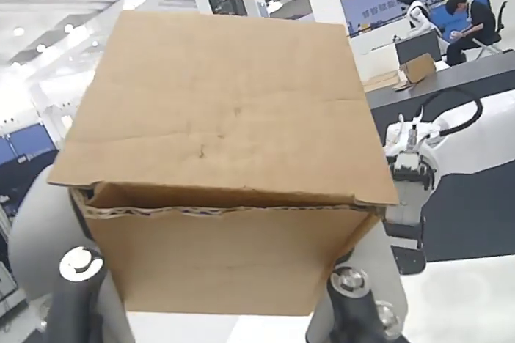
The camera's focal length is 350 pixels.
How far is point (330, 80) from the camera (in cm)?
10.4
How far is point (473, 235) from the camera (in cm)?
115.2
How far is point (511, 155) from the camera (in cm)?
46.1
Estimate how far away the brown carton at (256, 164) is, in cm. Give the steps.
Actual size ≈ 8.0 cm
Edges: (57, 158), (388, 169)
Size in pixels = √((388 - 57)² + (169 - 158)²) = 331 px
Depth = focal length × actual size / size in pixels = 350 × 8.0 / 331 = 8.5 cm
